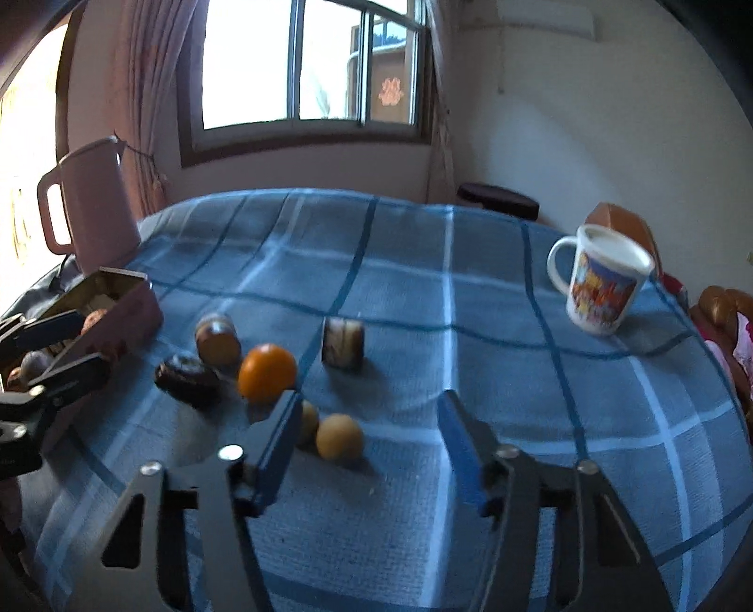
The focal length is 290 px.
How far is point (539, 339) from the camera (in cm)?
23.5
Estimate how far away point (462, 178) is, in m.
2.266
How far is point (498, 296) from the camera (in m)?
0.291
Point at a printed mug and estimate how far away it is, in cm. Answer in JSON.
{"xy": [602, 282], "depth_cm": 21.0}
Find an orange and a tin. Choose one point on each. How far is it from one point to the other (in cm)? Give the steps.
Orange: at (268, 374), depth ≈ 16.5 cm
Tin: at (136, 301), depth ≈ 20.1 cm
Gap in the image plane ≈ 16.0 cm
Depth gap = 20.1 − 16.5 = 3.6 cm
Total distance = √(gap in the image plane² + depth gap²) = √(16.0² + 3.6²) = 16.4 cm
